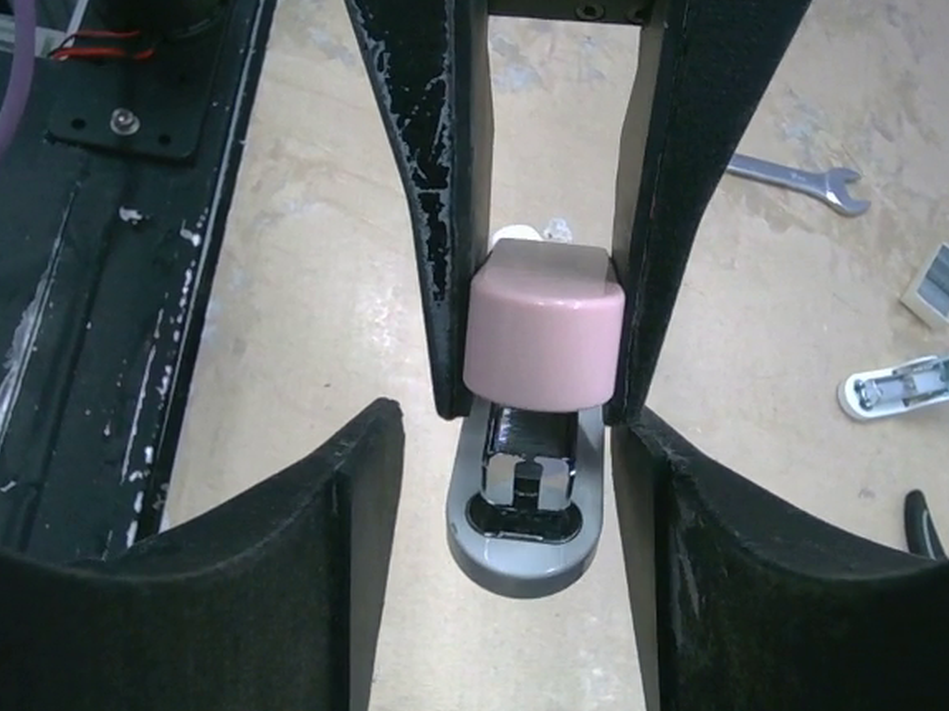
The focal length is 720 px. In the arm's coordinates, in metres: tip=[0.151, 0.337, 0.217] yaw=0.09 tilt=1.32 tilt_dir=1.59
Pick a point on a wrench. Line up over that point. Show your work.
Wrench: at (819, 184)
Going straight down, the gripper lands at: (506, 410)
Offset right in the picture ≈ 0.266 m
Offset up in the picture ≈ 0.240 m
Picture right, in the arm's axes = (cos(yaw), sin(yaw)) = (cos(0.09), sin(0.09)) = (0.996, 0.090)
Picture up, in the arm's axes = (-sin(yaw), cos(yaw)) = (-0.090, 0.996)
Move = offset right · picture right + offset up · picture up = 0.266 · (0.996, 0.090) + 0.240 · (-0.090, 0.996) = (0.243, 0.263) m
Goal = tip + move = (0.151, 0.337) + (0.243, 0.263) = (0.394, 0.600) m
Distance to move = √(0.243² + 0.263²) = 0.358 m
Lined up to begin with (within 0.02 m)? 0.358 ≥ 0.02, so no
